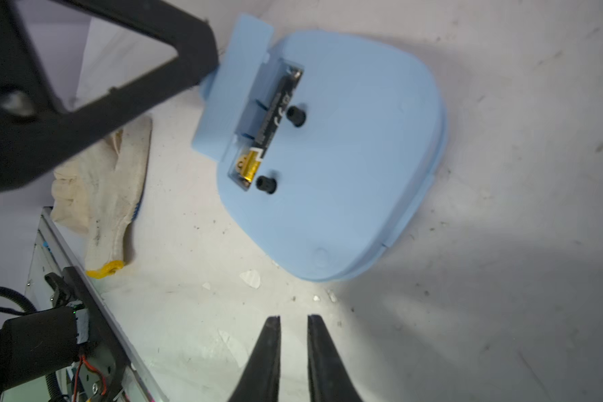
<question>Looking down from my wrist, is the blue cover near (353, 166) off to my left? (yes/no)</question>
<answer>No</answer>
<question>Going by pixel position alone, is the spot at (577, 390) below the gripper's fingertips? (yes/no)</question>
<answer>Yes</answer>
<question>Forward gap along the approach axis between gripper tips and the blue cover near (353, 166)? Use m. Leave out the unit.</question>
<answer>0.015</answer>
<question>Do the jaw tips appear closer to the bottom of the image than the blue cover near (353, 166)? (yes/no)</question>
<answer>Yes</answer>
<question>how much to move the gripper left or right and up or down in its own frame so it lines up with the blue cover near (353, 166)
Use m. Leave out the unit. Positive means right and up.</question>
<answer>[0.021, 0.061]</answer>
